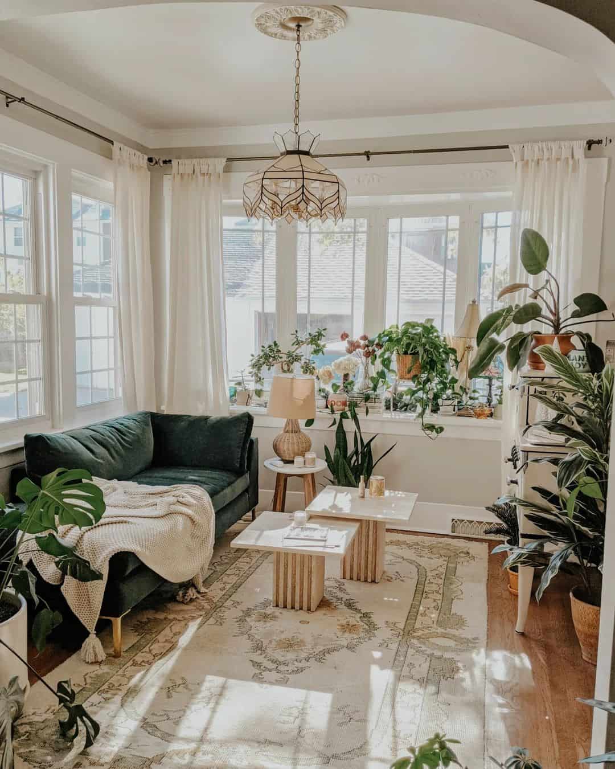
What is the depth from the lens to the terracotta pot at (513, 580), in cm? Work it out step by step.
Opposite edges: (512, 567), (513, 595)
True size across the view ≈ 15.0 cm
Size in pixels = sqrt((513 - 512)^2 + (595 - 567)^2) = 28 px
Focal length ≈ 670 px
Distance from the camera = focal length * true size / size in pixels = 670 * 15.0 / 28 = 358.9 cm
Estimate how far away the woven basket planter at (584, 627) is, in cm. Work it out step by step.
Opposite edges: (574, 588), (595, 665)
True size across the view ≈ 34.2 cm
Size in pixels = sqrt((595 - 574)^2 + (665 - 588)^2) = 80 px
Distance from the camera = focal length * true size / size in pixels = 670 * 34.2 / 80 = 286.4 cm
